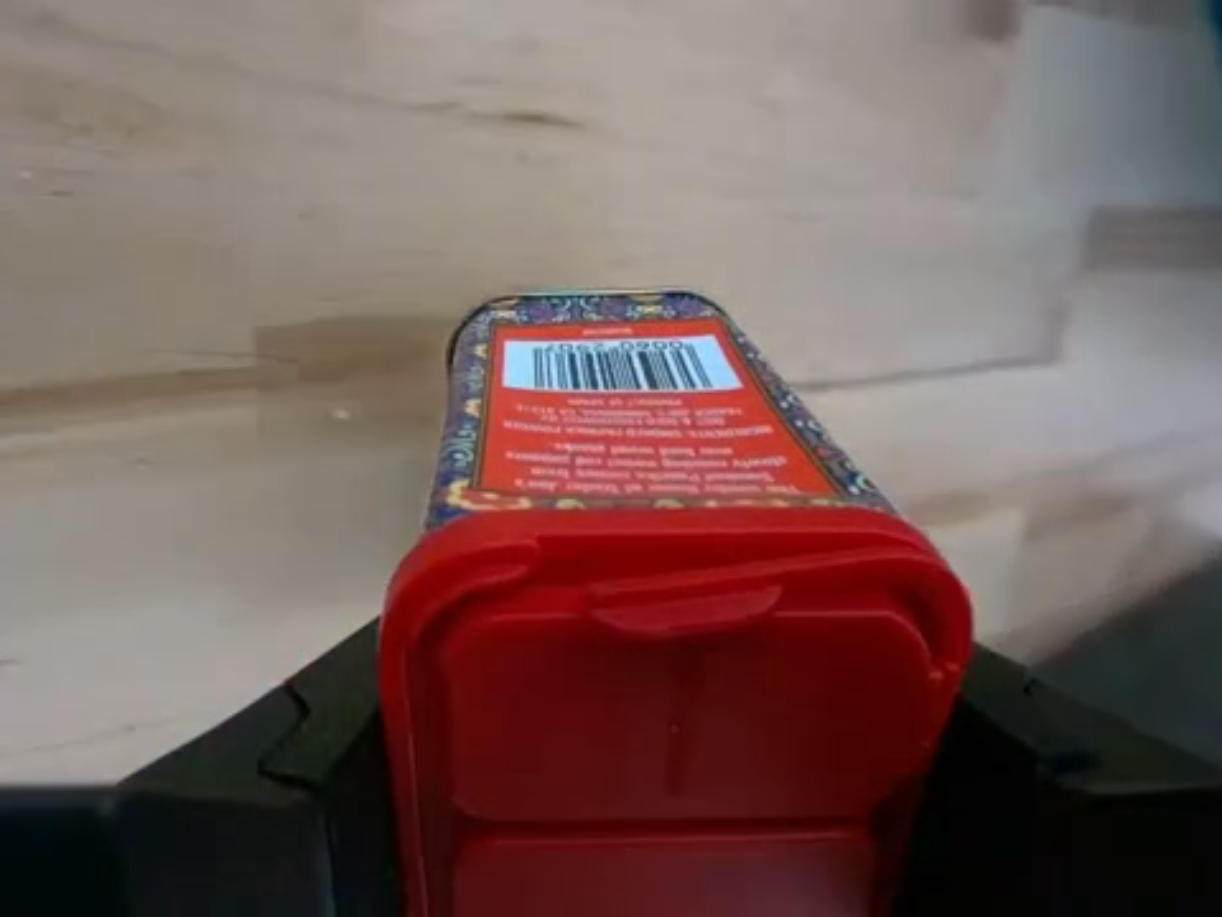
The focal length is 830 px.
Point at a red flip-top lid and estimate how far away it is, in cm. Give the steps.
Position in the image: (670, 673)
Edges: (386, 716), (948, 709)
Apparent span = √((948 - 386)² + (716 - 709)²) = 562 px
Physical span ≈ 4.5 cm
Distance = focal length × physical span / apparent span = 830 × 4.5 / 562 = 6.6 cm
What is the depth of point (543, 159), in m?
0.148
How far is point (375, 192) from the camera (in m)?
0.136
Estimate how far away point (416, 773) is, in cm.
6.7
